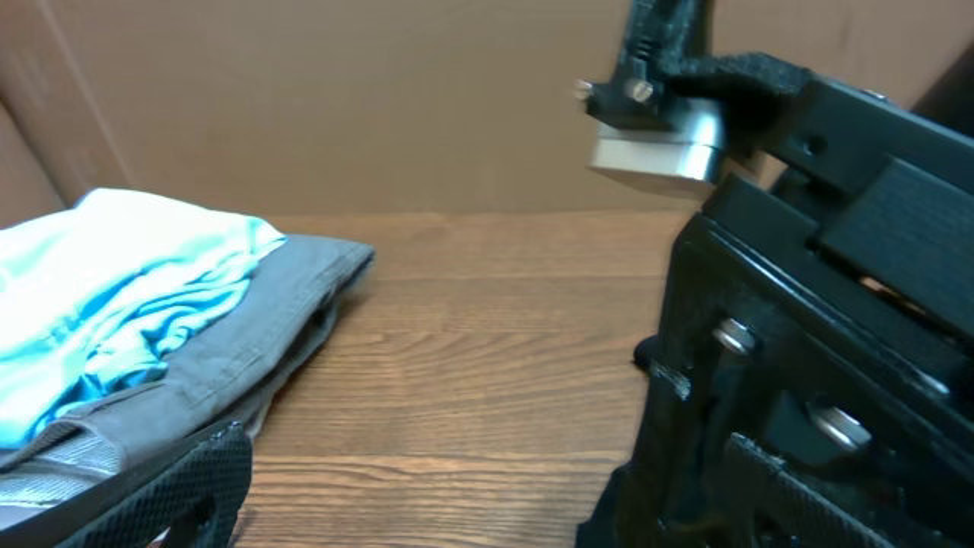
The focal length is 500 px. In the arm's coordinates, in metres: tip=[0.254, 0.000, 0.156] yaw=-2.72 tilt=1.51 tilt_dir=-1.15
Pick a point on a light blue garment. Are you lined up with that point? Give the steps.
Light blue garment: at (127, 268)
Spot straight below the gripper: below the image
Offset right in the image ≈ -0.227 m
Offset up in the image ≈ 0.202 m
Image right, in the arm's axes = (cos(yaw), sin(yaw)) = (cos(-2.72), sin(-2.72)) = (-0.912, -0.409)
Image up, in the arm's axes = (-sin(yaw), cos(yaw)) = (0.409, -0.912)
Move = offset right · image right + offset up · image up = -0.227 · (-0.912, -0.409) + 0.202 · (0.409, -0.912) = (0.290, -0.091) m
New position = tip + move = (0.254, 0.000) + (0.290, -0.091) = (0.544, -0.091) m
Distance to move = √(0.290² + (-0.091)²) = 0.304 m
Lined up (within 0.02 m)? 0.304 ≥ 0.02, so no
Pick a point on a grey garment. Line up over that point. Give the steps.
Grey garment: at (238, 360)
Spot straight below the gripper: below the image
Offset right in the image ≈ -0.147 m
Offset up in the image ≈ 0.158 m
Image right, in the arm's axes = (cos(yaw), sin(yaw)) = (cos(-2.72), sin(-2.72)) = (-0.912, -0.409)
Image up, in the arm's axes = (-sin(yaw), cos(yaw)) = (0.409, -0.912)
Move = offset right · image right + offset up · image up = -0.147 · (-0.912, -0.409) + 0.158 · (0.409, -0.912) = (0.199, -0.084) m
New position = tip + move = (0.254, 0.000) + (0.199, -0.084) = (0.453, -0.084) m
Distance to move = √(0.199² + (-0.084)²) = 0.216 m
Lined up to begin with (within 0.02 m)? 0.216 ≥ 0.02, so no
